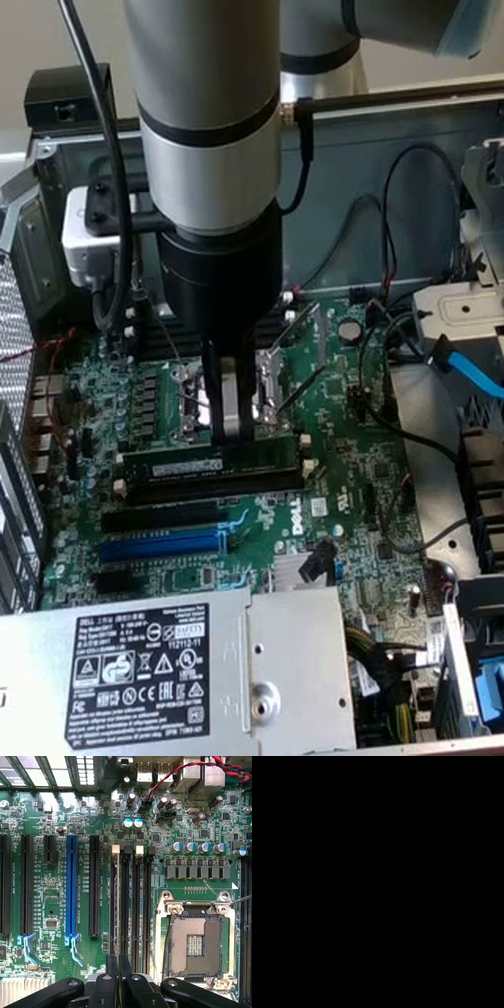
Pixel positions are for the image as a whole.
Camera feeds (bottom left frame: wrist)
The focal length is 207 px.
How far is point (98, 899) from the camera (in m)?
0.19
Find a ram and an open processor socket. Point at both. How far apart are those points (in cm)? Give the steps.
Ram: pixel (115, 907), depth ~ 19.3 cm
Open processor socket: pixel (194, 945), depth ~ 19.4 cm
Gap in the image plane ~ 8.2 cm
Depth gap = 19.4 - 19.3 = 0.1 cm
Straight-line distance = sqrt(gap in the image plane**2 + depth gap**2) = sqrt(8.2**2 + 0.1**2) = 8.2 cm
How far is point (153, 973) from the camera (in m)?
0.19
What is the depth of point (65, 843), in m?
0.19
